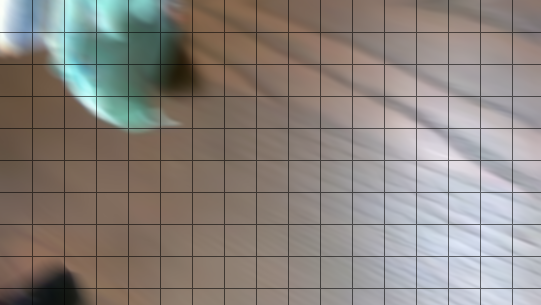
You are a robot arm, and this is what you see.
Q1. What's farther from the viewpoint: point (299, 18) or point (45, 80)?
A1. Of point (299, 18) and point (45, 80), the one sitting further away is point (45, 80).

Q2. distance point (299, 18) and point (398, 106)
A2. Point (299, 18) and point (398, 106) are 47 mm apart.

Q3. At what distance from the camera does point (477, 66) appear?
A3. From the lens, point (477, 66) is about 150 mm away.

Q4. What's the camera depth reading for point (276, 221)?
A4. The camera is separated from point (276, 221) by 235 mm.

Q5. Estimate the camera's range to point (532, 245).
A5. Measured from the camera, point (532, 245) is 163 mm away.

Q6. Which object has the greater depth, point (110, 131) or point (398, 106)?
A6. Of point (110, 131) and point (398, 106), the one with the larger depth is point (110, 131).

